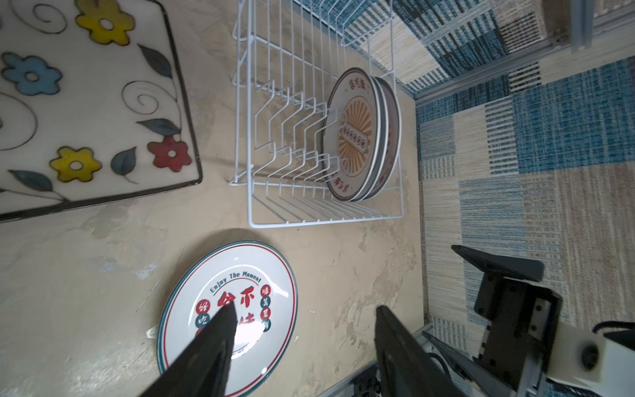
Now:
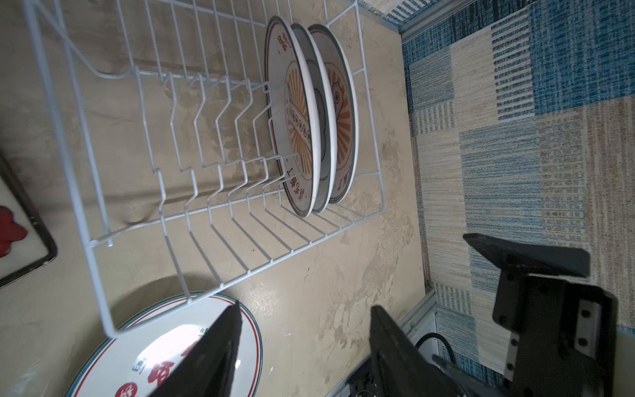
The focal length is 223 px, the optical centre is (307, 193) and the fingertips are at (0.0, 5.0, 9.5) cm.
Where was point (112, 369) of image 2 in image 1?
[198, 284]
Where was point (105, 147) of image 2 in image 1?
[225, 127]
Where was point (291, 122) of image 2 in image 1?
[343, 137]
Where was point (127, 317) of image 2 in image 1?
[212, 249]
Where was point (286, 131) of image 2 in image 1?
[336, 144]
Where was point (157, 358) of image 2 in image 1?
[226, 288]
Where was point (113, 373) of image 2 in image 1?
[200, 286]
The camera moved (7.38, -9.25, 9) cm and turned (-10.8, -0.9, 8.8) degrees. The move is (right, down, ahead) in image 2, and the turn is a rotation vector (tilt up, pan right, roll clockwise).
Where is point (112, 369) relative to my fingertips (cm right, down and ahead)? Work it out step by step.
Same point in image 1: (198, 284)
Lens distortion: small
With the camera's turn undone = (198, 284) rotated by (10.8, 0.9, -8.8) degrees = (220, 252)
Shift in y = 252 − 369 = -117 px
Pixels from centre = 252 − 193 = 59 px
Depth = (focal length × move down − pixels from centre × move ahead) ÷ shift = (223 × (-9.25) − 59 × 9) ÷ (-117) = (-2062.75 − 531) ÷ (-117) = -2593.75 ÷ (-117) = 22.2 cm
Right of the camera ≈ -19.5 cm
Down from the camera ≈ 16.6 cm
From the fingertips = (right, down, depth) − fingertips = (-19.5, 16.6, 22.2) − (0.0, 5.0, 9.5) = (-19.5, 11.6, 12.7) cm
If I closed now, would that point be between the fingertips? no
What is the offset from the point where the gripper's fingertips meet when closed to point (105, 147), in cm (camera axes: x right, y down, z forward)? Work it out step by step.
Same point in image 1: (225, 127)
Lens distortion: small
With the camera's turn undone = (225, 127) rotated by (10.8, 0.9, -8.8) degrees = (210, 93)
Shift in x = 210 − 105 = 105 px
Pixels from centre = 210 − 307 = -97 px
Depth = (focal length × move right − pixels from centre × move ahead) ÷ shift = (223 × 7.38 − (-97) × 9) ÷ 105 = (1645.74 − (-873)) ÷ 105 = 2518.74 ÷ 105 = 24.0 cm
Right of the camera ≈ -21.9 cm
Down from the camera ≈ -4.7 cm
From the fingertips = (right, down, depth) − fingertips = (-21.9, -4.7, 24.0) − (0.0, 5.0, 9.5) = (-21.9, -9.7, 14.5) cm
If I closed now, would that point be between the fingertips? no
